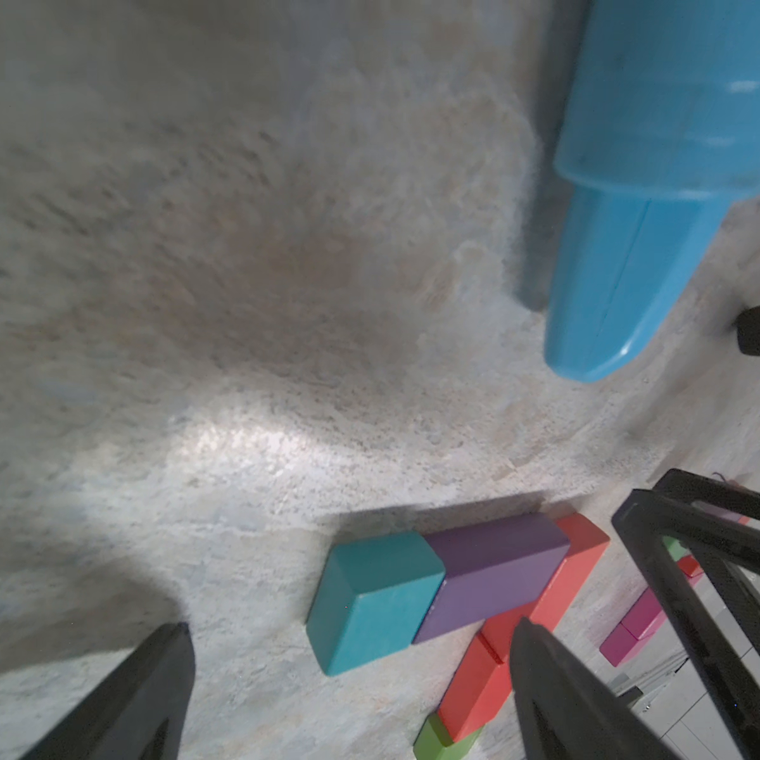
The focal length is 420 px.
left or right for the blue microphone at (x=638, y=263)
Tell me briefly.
I'm going with right.

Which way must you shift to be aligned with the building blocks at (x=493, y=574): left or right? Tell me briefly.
right

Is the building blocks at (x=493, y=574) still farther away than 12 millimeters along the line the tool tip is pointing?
yes

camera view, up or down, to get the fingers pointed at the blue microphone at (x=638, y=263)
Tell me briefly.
Up from the camera's view.

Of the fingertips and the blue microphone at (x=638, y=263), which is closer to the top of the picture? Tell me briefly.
The blue microphone at (x=638, y=263) is nearer the top of the picture than the fingertips.

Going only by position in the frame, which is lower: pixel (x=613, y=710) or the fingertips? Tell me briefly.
In the frame, pixel (x=613, y=710) appears lower than the fingertips.

